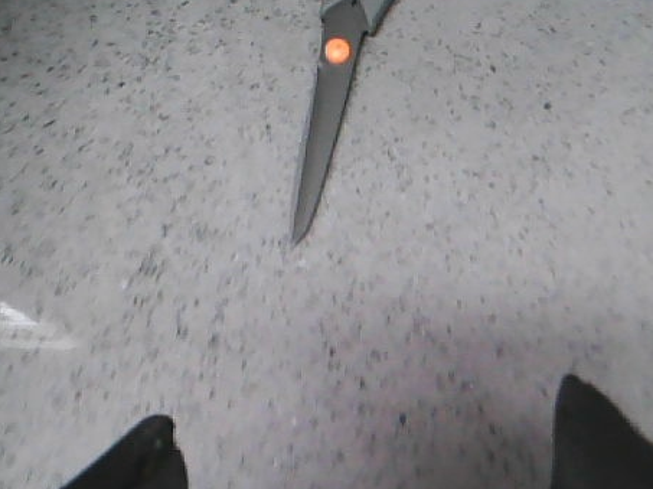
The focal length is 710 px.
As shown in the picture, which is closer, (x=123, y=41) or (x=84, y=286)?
(x=84, y=286)

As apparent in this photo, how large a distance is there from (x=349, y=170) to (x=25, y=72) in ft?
0.427

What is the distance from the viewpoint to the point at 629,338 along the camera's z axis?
10.02 inches

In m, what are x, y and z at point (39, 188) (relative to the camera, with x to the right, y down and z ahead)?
(-0.104, -0.020, 0.267)

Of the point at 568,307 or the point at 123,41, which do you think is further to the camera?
the point at 123,41

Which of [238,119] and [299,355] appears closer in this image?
[299,355]

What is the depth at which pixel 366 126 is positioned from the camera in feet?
0.923

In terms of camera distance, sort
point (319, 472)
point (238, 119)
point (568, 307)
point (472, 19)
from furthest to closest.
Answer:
point (472, 19)
point (238, 119)
point (568, 307)
point (319, 472)

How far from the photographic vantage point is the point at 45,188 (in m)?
0.267

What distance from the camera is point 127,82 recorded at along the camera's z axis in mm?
284

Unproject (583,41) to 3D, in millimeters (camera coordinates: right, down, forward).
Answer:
(108, -86, 299)

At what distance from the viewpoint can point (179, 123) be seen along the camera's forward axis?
27.9 centimetres

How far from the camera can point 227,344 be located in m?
0.249

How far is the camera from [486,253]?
264 millimetres

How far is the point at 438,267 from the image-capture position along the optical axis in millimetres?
262

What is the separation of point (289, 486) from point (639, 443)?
0.159 m

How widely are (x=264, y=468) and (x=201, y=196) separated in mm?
101

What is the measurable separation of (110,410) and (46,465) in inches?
0.99

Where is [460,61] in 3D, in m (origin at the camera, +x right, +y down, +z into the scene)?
(0.055, -0.075, 0.293)

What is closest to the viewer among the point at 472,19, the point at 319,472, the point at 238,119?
the point at 319,472

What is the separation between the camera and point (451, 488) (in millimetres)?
235

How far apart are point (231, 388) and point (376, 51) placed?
0.485 ft

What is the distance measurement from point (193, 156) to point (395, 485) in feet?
0.462
